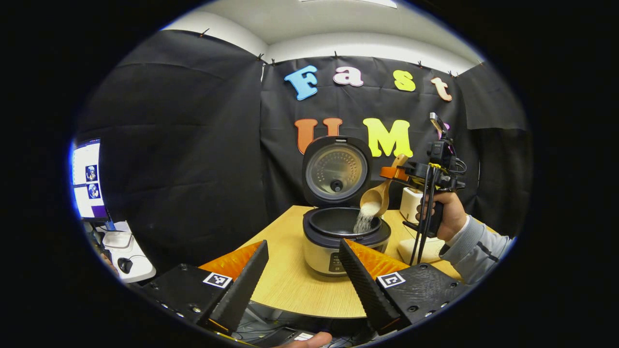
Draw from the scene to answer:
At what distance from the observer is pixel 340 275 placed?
0.303 metres

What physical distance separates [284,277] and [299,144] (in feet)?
2.908

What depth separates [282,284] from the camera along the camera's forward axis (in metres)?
0.294

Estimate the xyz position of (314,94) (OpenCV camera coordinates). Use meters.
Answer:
(0.040, -0.672, 0.988)

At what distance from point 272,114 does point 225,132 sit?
390 mm

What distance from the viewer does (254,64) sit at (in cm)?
88.2

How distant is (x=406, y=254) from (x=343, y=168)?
384 millimetres

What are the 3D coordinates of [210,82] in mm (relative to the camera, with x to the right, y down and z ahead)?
(-602, -634, 623)

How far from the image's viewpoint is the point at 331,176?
477mm

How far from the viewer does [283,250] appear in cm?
46.8

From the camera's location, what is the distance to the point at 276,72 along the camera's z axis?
101.4 cm

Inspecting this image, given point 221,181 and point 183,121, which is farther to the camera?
point 221,181

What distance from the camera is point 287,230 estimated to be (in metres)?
0.629

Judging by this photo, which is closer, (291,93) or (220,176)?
(220,176)

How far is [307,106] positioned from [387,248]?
106.3cm

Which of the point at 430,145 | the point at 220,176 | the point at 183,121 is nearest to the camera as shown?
the point at 430,145

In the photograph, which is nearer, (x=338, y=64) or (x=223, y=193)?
(x=223, y=193)

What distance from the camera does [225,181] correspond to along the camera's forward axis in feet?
2.654

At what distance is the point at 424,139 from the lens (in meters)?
0.854

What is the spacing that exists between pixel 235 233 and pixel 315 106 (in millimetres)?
1117

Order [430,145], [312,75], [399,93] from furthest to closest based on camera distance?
[312,75]
[399,93]
[430,145]

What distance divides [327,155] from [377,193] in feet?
0.619

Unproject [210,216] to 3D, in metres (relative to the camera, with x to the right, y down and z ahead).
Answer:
(-0.558, 0.271, 0.713)
